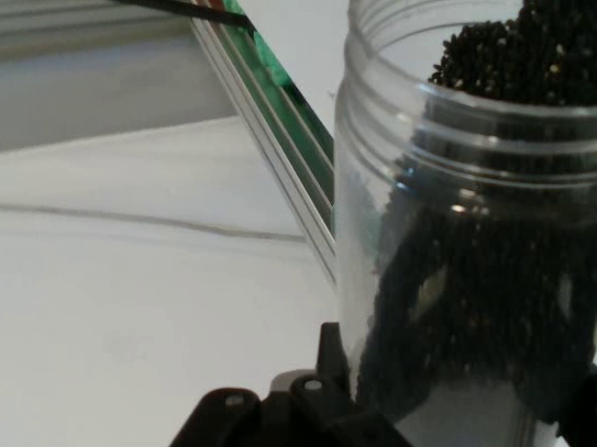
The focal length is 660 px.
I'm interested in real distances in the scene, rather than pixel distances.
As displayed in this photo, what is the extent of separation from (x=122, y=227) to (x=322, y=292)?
254 mm

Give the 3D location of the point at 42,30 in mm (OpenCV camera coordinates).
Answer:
(-387, -293, 1031)

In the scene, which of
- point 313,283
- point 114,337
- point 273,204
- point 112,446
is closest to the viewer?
point 112,446

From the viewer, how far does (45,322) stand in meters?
0.697

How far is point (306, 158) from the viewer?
805 millimetres

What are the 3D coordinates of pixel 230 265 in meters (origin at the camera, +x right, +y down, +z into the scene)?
(-0.079, 0.049, 0.773)

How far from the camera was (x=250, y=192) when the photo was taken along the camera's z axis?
86.2cm

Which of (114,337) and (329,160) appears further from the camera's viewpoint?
(329,160)

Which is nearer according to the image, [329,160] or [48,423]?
[48,423]

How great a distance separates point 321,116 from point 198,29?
520 millimetres

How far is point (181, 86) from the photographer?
1.021 metres

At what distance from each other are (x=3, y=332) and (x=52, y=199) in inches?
7.85

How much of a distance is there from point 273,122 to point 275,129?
1.4 cm

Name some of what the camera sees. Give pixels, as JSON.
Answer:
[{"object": "jar", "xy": [490, 249]}]

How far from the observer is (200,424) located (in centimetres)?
12.3

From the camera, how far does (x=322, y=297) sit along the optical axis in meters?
0.743

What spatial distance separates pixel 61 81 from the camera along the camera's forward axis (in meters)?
1.000

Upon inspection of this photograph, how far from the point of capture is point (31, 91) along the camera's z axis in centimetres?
97.4
